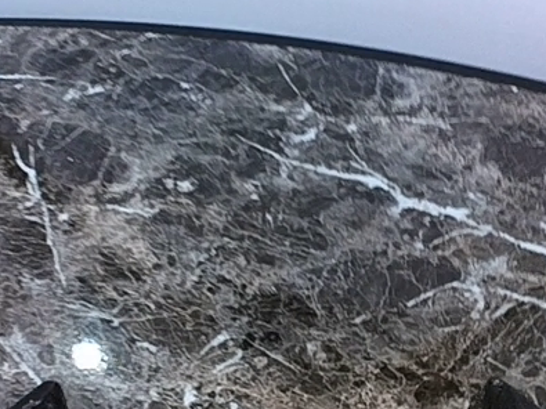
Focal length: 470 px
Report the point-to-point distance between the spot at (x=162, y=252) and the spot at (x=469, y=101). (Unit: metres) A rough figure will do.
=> roughly 0.29 m
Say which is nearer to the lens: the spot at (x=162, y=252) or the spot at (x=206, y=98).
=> the spot at (x=162, y=252)
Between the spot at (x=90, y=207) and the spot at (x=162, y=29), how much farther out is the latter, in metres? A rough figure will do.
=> roughly 0.10 m
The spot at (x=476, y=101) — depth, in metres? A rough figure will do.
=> roughly 0.39 m
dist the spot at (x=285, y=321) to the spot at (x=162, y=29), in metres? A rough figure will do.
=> roughly 0.33 m
